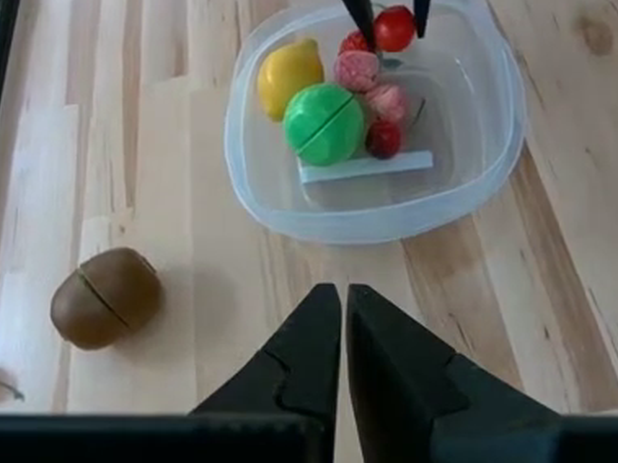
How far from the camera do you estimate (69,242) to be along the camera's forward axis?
14.65 inches

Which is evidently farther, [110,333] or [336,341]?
[110,333]

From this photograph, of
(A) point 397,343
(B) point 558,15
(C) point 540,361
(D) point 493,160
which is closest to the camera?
(A) point 397,343

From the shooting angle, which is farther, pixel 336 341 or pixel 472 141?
pixel 472 141

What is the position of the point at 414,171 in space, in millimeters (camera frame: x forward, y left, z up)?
(329, -66, 37)

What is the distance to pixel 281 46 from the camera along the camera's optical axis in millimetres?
372

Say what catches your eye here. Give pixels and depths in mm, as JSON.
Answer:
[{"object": "round red tomato", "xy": [393, 30], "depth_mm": 319}]

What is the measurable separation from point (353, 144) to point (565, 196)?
12.5 centimetres

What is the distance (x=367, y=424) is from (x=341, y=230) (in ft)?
0.659

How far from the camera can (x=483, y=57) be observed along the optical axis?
0.337 m

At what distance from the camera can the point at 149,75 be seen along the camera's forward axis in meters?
0.418

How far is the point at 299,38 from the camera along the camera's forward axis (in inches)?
14.55

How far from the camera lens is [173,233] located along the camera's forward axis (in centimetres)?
35.5

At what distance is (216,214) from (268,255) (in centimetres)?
4.8

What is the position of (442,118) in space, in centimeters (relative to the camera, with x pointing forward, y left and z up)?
(33.8, -8.6, 7.3)

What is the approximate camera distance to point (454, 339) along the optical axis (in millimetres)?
284

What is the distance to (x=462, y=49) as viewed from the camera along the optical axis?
0.355 m
